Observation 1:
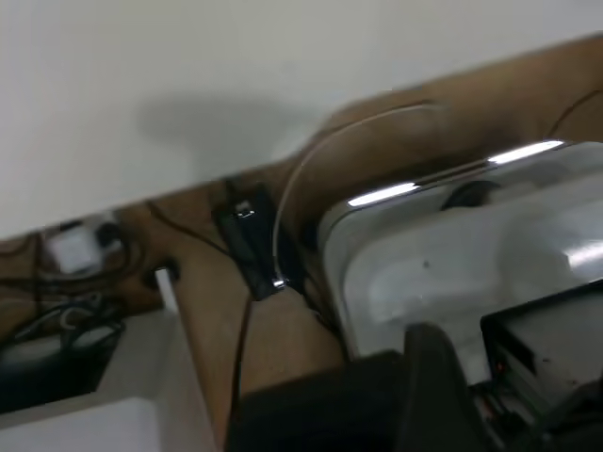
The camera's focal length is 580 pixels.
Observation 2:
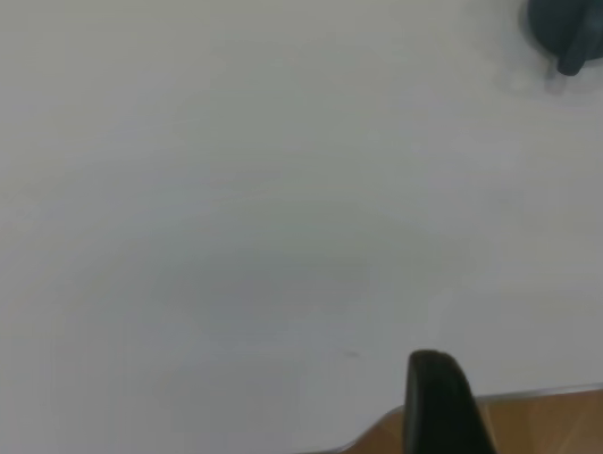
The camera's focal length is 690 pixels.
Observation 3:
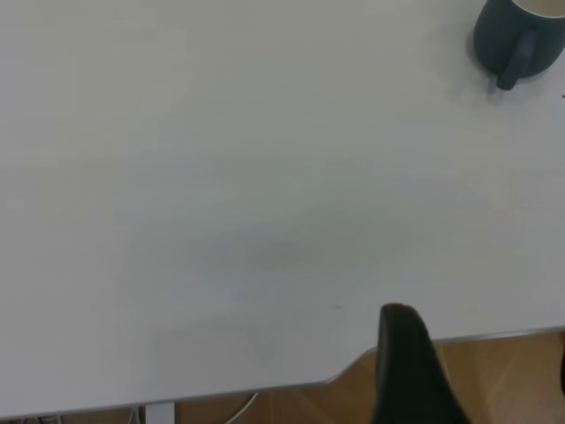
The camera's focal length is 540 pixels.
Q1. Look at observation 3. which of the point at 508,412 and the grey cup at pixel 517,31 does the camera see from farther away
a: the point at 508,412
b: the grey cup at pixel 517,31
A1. a: the point at 508,412

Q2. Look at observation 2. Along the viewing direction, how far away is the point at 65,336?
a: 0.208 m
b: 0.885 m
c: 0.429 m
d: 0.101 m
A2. c: 0.429 m

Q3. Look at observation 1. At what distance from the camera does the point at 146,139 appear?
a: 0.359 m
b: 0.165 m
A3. a: 0.359 m

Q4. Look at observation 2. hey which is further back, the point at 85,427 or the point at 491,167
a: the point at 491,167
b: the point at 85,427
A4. a: the point at 491,167

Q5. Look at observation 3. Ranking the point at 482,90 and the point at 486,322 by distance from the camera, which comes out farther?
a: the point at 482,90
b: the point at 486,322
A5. a: the point at 482,90

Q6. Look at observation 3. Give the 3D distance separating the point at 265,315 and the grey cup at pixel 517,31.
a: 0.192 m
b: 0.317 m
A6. b: 0.317 m

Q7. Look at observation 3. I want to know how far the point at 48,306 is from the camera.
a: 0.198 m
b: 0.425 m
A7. b: 0.425 m

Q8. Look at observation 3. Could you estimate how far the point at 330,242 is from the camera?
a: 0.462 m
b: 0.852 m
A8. a: 0.462 m

